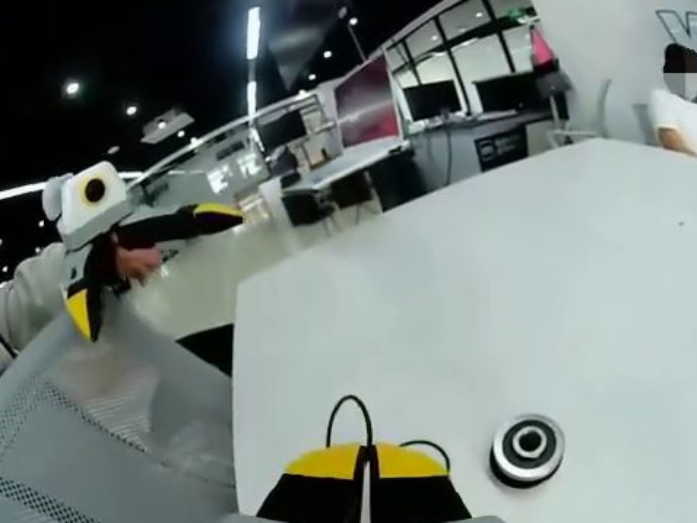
[INFO] closer to viewer pixel (490, 91) vs pixel (269, 503): pixel (269, 503)
[INFO] pixel (244, 100) depth estimate: 168.1 inches
[INFO] real distance pixel (244, 100) to pixel (263, 303): 193.4 inches
[INFO] estimated depth of pixel (561, 475): 4.2 inches
